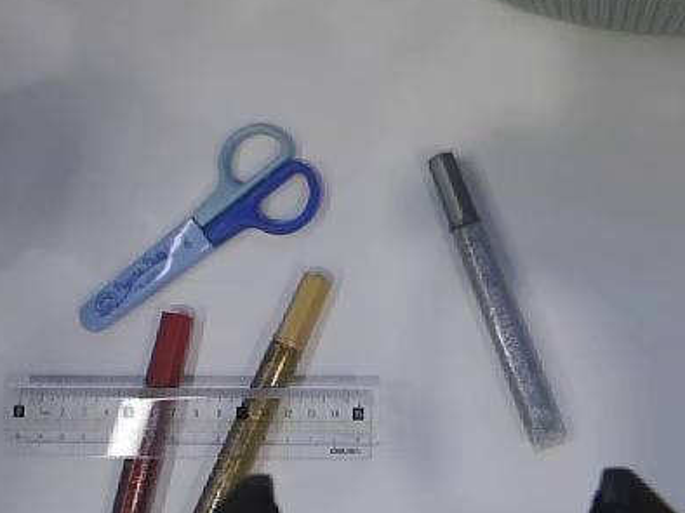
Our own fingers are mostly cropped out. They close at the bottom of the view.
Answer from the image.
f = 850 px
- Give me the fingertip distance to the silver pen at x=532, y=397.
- 22.7 cm
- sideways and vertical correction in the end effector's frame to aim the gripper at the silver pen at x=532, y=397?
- 4.5 cm to the right, 9.9 cm down
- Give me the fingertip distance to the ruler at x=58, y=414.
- 30.9 cm
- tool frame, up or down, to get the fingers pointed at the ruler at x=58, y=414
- down
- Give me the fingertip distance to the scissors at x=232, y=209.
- 28.0 cm
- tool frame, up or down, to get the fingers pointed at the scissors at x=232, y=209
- down
